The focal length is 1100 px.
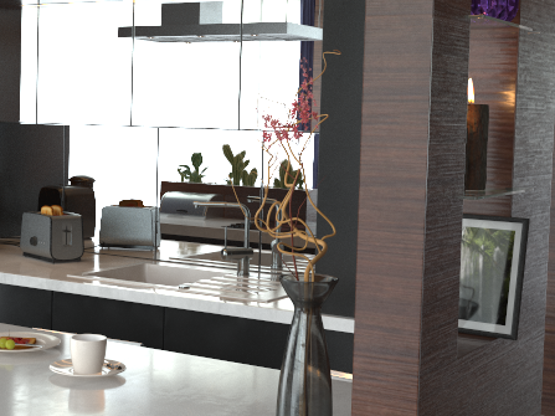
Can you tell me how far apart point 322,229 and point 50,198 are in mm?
1789

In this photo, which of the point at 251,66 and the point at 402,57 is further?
the point at 251,66

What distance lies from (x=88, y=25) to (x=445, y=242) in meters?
2.96

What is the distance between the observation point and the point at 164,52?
4270 millimetres

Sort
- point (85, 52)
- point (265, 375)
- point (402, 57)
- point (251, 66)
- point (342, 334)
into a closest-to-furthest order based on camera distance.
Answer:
point (402, 57), point (265, 375), point (342, 334), point (251, 66), point (85, 52)

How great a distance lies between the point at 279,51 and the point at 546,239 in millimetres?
1896

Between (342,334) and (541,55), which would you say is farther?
(342,334)

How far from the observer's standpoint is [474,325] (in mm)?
2099

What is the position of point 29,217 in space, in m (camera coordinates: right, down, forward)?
(-1.03, 0.04, 4.47)

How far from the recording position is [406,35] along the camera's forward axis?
5.55 ft

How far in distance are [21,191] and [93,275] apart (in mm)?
957

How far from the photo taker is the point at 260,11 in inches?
160

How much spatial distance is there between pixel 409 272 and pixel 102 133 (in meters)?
3.14

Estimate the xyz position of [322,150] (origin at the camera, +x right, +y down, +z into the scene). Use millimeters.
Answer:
(136, -179, 3452)

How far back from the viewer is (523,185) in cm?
215

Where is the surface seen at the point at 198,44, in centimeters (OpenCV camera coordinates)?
(-31, -63, 420)

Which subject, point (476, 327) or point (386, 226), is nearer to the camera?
point (386, 226)

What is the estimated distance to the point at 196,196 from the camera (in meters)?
4.47

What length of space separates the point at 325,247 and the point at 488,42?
0.50 m

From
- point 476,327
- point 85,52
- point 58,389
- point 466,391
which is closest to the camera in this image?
point 466,391

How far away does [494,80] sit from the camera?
82.5 inches

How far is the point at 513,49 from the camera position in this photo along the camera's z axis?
2.08 metres

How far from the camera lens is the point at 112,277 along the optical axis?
4244 mm
